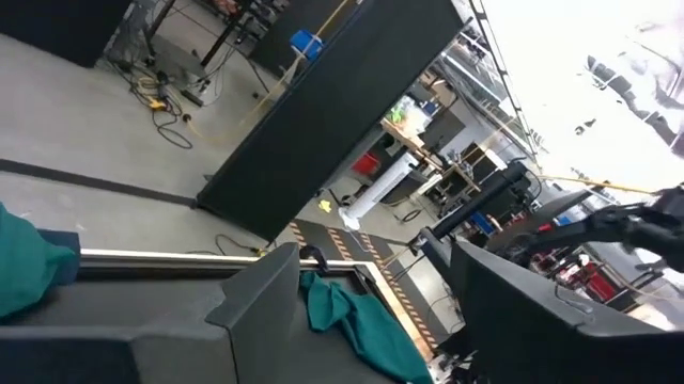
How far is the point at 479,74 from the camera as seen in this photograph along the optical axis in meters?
4.74

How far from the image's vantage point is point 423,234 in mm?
1305

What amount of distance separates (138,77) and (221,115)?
74.2cm

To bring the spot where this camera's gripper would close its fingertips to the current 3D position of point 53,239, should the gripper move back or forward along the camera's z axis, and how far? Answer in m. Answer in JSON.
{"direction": "forward", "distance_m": 0.287}

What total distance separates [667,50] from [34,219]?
4872 mm

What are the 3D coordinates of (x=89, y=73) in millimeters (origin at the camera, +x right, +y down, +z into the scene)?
(-1661, -796, 2223)

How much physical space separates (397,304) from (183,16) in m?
4.12

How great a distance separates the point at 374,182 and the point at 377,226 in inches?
29.21

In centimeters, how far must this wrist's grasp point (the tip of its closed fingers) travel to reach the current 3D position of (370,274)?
90.1

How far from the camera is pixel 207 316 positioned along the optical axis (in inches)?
2.40

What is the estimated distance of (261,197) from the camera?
79.97 inches

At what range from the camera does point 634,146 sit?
3.93 m

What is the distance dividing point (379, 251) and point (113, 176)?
2478mm

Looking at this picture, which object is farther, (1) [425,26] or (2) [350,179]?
(2) [350,179]

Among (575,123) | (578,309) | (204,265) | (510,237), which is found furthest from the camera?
(575,123)

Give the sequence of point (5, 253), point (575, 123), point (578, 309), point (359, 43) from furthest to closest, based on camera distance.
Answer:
point (575, 123) > point (359, 43) > point (5, 253) > point (578, 309)

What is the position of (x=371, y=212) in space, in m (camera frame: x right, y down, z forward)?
(0.322, 0.214, 4.259)

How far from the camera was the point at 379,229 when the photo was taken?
4.03 meters

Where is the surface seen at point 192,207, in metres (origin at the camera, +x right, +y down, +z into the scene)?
(-0.890, 0.071, 2.019)

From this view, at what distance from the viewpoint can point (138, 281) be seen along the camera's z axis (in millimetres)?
481

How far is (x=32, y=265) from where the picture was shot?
0.32 m

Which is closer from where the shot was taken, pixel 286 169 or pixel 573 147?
pixel 286 169

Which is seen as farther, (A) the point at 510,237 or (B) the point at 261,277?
(A) the point at 510,237

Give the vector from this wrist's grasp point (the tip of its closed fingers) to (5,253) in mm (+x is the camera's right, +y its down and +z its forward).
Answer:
(-318, 34, 201)

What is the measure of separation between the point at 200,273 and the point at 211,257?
33mm

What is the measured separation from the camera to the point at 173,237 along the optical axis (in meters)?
1.74

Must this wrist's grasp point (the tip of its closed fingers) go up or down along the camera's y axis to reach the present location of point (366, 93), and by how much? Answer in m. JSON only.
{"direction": "up", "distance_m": 0.559}
